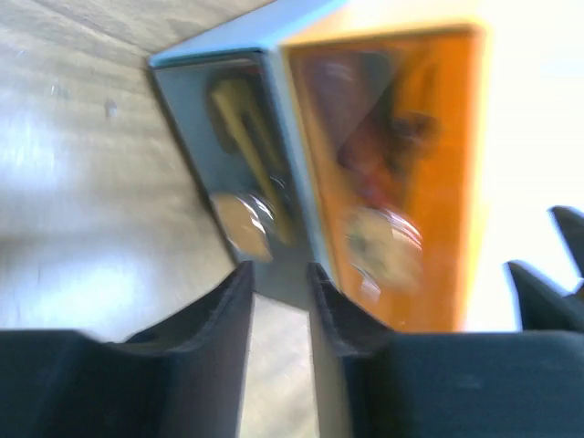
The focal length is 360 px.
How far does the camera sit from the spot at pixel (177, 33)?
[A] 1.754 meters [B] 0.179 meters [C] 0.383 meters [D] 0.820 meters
B

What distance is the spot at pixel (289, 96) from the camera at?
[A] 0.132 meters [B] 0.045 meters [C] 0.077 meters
A

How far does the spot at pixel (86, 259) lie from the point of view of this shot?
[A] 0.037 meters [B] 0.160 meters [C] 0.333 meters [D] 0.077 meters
B

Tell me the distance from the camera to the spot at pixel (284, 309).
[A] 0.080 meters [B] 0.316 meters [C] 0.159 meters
B

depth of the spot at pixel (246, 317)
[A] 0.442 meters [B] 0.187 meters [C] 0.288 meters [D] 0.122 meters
D

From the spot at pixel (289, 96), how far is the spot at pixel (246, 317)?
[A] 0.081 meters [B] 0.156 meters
A

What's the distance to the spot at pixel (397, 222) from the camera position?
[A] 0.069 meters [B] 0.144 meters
B

